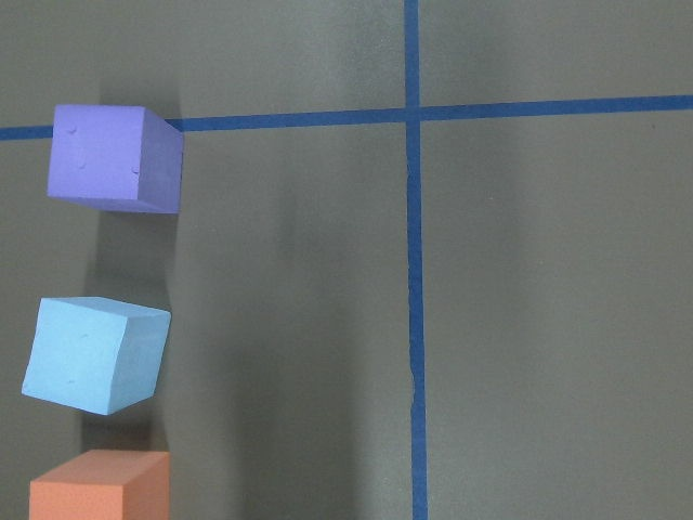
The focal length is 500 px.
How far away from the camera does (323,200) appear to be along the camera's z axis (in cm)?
36.2

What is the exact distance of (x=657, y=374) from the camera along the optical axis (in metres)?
0.336

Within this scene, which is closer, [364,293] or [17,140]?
[364,293]

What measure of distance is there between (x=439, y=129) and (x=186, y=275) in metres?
0.212

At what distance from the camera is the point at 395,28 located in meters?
0.365

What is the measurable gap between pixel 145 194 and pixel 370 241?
15.4 centimetres

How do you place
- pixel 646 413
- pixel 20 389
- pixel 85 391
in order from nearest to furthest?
pixel 85 391
pixel 646 413
pixel 20 389

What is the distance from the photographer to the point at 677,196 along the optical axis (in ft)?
1.121

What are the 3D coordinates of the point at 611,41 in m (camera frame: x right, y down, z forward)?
(0.187, -0.153, 0.351)

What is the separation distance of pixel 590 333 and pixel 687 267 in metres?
0.079

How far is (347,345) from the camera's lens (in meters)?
0.355

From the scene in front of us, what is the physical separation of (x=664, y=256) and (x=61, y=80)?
46.1cm

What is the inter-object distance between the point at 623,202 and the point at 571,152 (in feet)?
0.161

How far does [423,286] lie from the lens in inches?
13.89

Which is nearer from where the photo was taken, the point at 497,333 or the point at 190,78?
the point at 497,333

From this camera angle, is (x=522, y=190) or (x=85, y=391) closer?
(x=85, y=391)

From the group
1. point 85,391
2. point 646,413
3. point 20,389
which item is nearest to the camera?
point 85,391

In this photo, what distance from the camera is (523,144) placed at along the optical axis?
35.3cm

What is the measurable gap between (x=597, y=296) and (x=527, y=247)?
57 millimetres

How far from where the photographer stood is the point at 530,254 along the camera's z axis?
34.8 cm

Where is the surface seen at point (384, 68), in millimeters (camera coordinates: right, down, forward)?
(28, -138, 364)

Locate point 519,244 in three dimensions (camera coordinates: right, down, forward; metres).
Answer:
(0.120, -0.010, 0.349)

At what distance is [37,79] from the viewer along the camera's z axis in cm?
38.7
